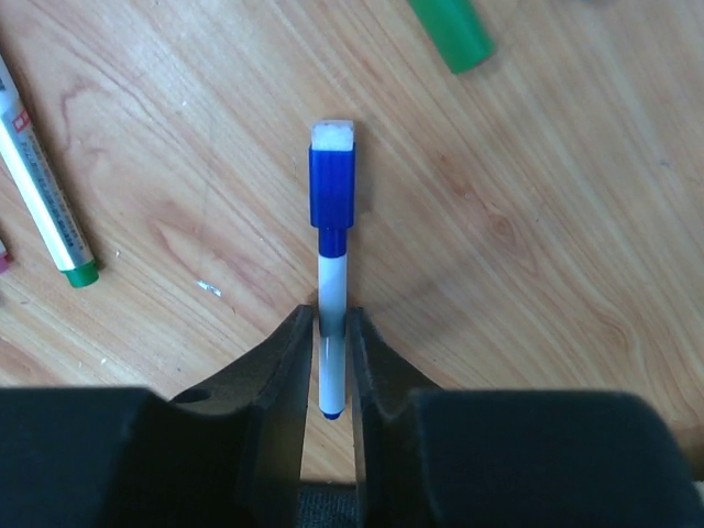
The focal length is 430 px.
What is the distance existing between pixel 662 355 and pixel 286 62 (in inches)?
6.55

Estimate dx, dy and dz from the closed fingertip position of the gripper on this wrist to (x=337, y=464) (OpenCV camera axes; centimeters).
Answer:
(0.1, 7.1, 4.0)

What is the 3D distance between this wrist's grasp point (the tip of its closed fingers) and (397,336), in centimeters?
2.7

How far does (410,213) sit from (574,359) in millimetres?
86

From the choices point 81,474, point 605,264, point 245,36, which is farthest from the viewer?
point 605,264

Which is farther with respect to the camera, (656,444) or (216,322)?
(216,322)

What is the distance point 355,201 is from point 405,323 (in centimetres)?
4.9

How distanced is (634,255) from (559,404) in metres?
0.132

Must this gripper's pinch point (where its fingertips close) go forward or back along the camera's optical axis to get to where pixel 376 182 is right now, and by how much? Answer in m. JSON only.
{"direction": "back", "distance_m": 0.018}

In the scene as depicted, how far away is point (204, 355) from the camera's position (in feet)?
0.537

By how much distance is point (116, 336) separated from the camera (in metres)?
0.161

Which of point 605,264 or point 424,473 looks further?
point 605,264

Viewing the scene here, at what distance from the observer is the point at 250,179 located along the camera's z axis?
0.433 feet

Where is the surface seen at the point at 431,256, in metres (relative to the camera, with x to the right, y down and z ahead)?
(0.027, -0.001, 0.142)

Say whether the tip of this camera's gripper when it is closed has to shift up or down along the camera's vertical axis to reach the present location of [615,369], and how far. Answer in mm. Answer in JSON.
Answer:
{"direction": "down", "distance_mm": 21}

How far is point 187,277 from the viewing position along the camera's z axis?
0.486 feet

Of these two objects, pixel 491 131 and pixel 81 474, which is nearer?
pixel 81 474

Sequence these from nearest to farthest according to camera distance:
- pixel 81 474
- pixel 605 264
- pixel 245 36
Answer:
1. pixel 81 474
2. pixel 245 36
3. pixel 605 264

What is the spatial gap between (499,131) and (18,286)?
0.171m

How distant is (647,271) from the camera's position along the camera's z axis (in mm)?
142

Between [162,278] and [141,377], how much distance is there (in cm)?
4.9

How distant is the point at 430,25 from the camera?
105 mm

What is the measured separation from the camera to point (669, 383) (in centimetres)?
16.3

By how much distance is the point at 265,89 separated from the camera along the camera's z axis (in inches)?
4.73

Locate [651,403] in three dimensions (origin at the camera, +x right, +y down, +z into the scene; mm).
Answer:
(120, 56, 168)

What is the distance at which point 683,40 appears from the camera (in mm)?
112

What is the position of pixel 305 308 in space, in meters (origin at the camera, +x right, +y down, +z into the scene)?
(-0.014, 0.015, 0.140)
